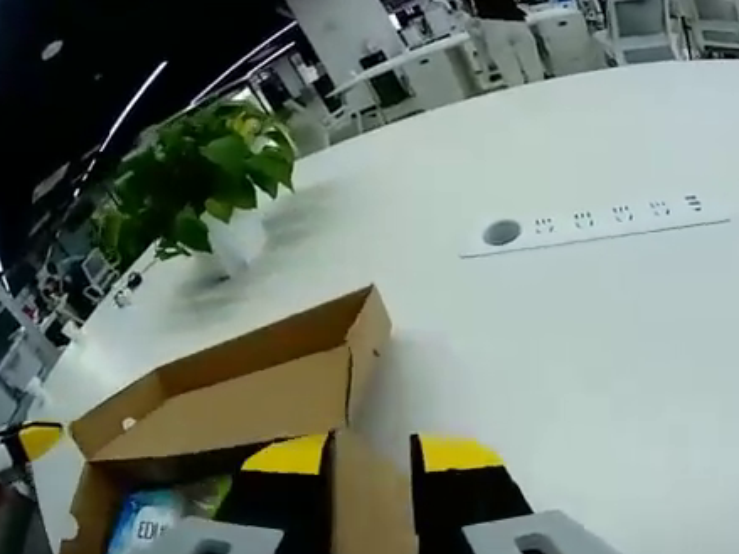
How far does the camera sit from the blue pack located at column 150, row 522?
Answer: 20cm.
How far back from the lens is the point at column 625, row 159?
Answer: 33cm.
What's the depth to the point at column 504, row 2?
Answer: 170cm.
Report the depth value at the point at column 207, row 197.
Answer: 48cm.
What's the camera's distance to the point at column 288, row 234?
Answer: 62cm.
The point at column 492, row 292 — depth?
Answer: 29cm.
